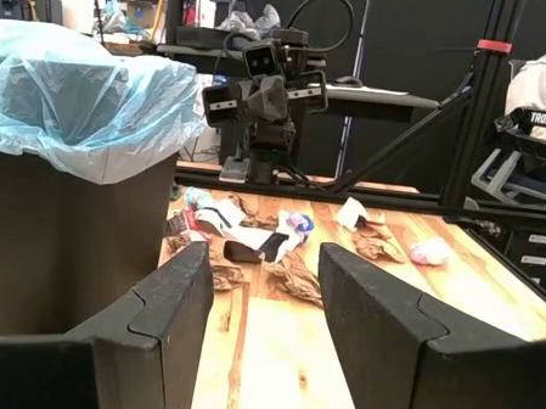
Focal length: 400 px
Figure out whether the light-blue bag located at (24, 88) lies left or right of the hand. left
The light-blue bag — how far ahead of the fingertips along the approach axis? 5.5 inches
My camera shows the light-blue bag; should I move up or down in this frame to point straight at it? up
